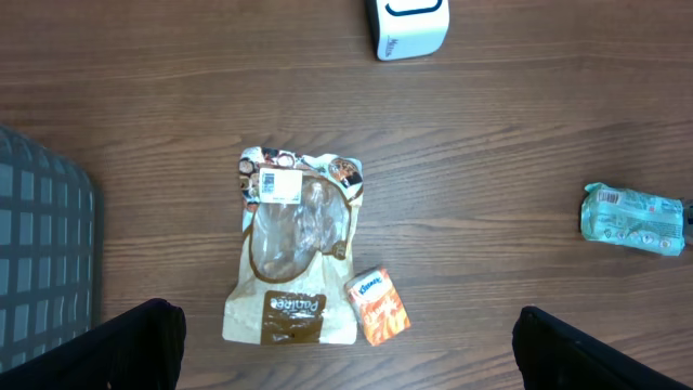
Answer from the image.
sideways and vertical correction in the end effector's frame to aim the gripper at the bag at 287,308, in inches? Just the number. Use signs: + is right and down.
-2.7, 8.4
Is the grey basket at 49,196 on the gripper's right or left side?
left
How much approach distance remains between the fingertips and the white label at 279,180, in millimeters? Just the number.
305
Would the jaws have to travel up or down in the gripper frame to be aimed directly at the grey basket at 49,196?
down
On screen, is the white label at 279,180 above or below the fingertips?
above
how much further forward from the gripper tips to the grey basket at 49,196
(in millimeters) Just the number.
210
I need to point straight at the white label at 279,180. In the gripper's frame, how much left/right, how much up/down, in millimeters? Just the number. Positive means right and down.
-81, 92
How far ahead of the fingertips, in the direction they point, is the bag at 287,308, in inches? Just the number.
8.9
